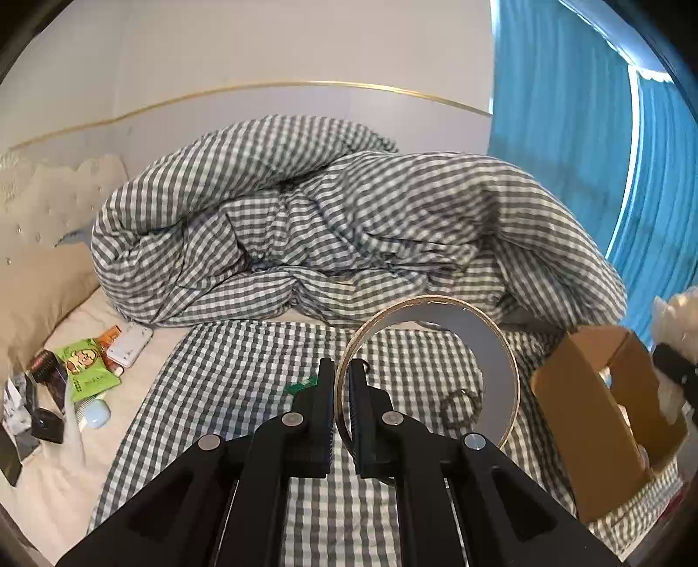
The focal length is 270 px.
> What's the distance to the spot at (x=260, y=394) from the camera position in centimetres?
roughly 38.4 cm
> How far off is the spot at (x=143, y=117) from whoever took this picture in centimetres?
roughly 90.9 cm
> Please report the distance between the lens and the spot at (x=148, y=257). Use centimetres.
roughly 35.6 cm
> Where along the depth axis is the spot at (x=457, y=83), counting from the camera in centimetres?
roughly 89.3 cm
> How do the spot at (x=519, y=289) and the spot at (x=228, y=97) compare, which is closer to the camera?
the spot at (x=519, y=289)
